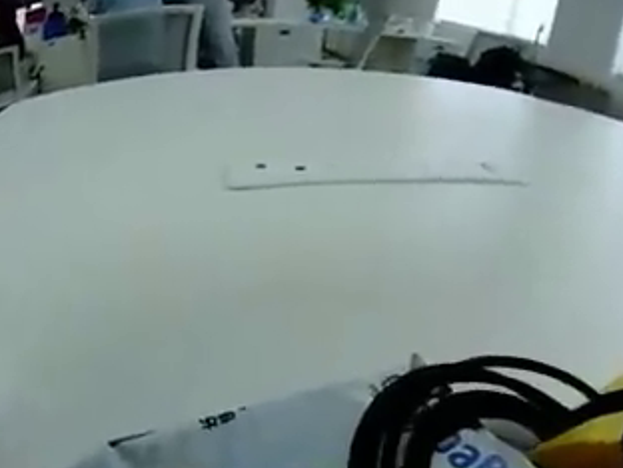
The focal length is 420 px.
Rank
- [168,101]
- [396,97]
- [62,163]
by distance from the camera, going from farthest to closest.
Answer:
[396,97], [168,101], [62,163]

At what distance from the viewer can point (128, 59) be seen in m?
1.46

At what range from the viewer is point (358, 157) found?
0.40m

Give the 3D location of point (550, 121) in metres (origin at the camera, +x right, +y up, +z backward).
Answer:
(0.458, 0.245, -0.731)

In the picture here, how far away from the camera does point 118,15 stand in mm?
1299

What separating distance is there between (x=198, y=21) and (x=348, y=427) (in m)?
1.67

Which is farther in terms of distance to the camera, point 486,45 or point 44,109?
point 486,45

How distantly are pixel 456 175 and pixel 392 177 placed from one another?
7.0cm

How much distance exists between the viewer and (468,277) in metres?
0.24

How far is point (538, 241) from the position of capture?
0.29 m

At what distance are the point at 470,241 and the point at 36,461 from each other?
0.927 ft

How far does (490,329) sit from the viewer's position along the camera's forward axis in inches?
7.96

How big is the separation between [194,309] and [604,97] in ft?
8.21

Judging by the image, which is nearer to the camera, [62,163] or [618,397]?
[618,397]

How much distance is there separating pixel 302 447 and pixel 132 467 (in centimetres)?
6.1

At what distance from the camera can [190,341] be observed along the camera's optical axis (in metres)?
0.19

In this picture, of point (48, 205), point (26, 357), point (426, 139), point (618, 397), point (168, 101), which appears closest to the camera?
point (618, 397)

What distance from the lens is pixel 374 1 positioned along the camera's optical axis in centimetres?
496.9

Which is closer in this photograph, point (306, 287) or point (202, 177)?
point (306, 287)

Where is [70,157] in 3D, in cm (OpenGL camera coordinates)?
(-25.7, 9.2, -39.5)

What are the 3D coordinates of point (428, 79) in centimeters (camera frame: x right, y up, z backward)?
(25.2, 36.4, -90.7)

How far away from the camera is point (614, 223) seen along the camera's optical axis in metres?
0.35

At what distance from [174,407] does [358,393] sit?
0.07 metres
